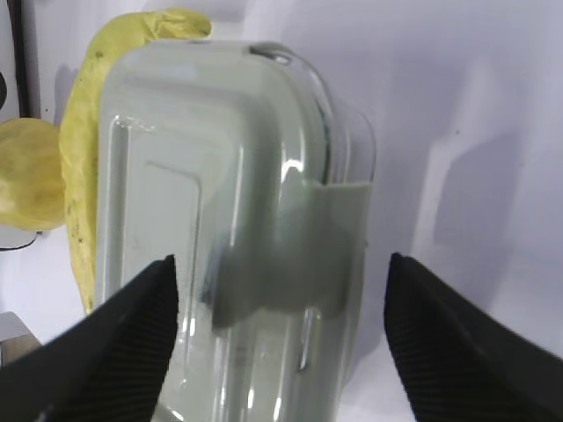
Which gripper-frame move puts the fingers right at the banana at (129, 31)? Answer: 65 millimetres to the left, 59 millimetres up, 112 millimetres forward.
